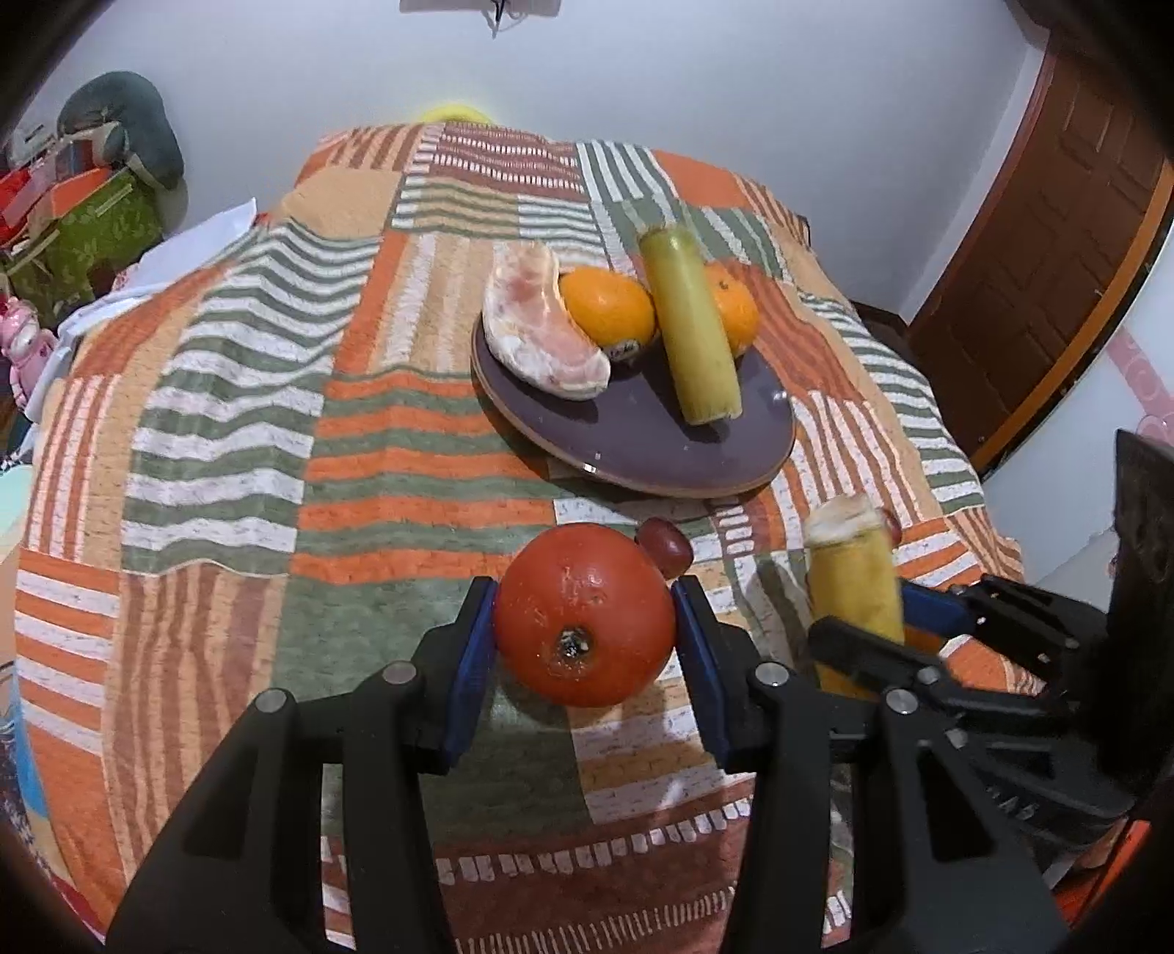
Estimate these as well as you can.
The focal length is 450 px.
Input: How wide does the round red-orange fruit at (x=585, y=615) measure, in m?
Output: 0.044 metres
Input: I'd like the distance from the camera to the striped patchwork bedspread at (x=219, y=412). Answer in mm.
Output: The depth is 175 millimetres.
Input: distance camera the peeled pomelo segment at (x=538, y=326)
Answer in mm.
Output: I'd estimate 220 millimetres.
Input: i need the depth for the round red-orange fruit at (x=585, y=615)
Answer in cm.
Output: Roughly 9.5 centimetres from the viewpoint.
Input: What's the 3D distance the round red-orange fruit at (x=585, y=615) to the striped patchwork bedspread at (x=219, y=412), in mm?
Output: The distance is about 217 millimetres.
